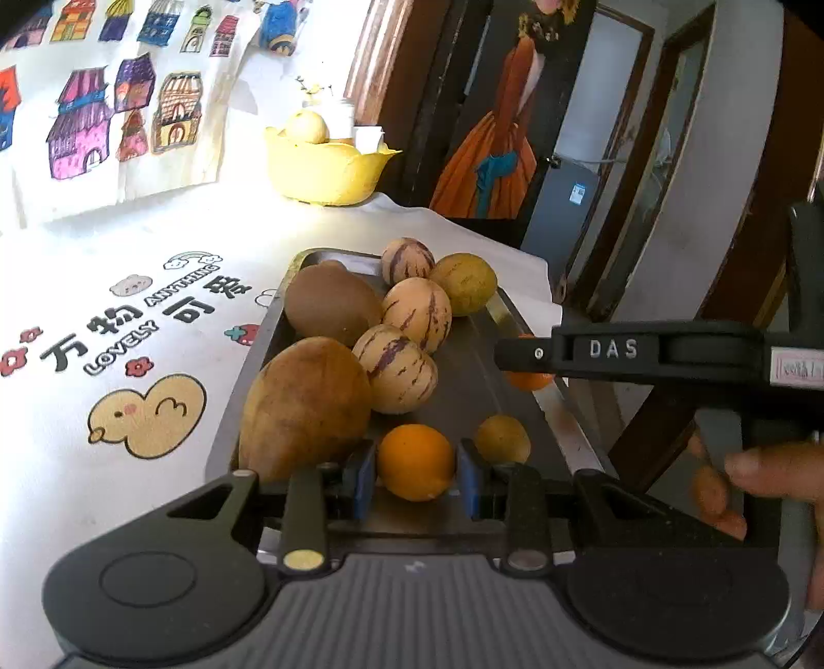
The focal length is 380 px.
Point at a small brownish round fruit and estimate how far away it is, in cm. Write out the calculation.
Location: (405, 259)
Edge pixels: (381, 265), (431, 253)
Size in pixels = sqrt((431 - 381)^2 + (265 - 253)^2) = 51 px
Actual size: about 4.4 cm
Distance from the camera = focal length * actual size / size in pixels = 380 * 4.4 / 51 = 32.8 cm
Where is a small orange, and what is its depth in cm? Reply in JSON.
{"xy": [416, 458], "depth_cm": 13.4}
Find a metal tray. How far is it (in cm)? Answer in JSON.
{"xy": [473, 391], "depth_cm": 24.4}
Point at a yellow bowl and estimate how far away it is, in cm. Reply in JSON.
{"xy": [333, 173], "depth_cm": 45.9}
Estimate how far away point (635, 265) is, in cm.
144.7
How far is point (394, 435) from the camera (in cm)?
14.1
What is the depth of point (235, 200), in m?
0.458
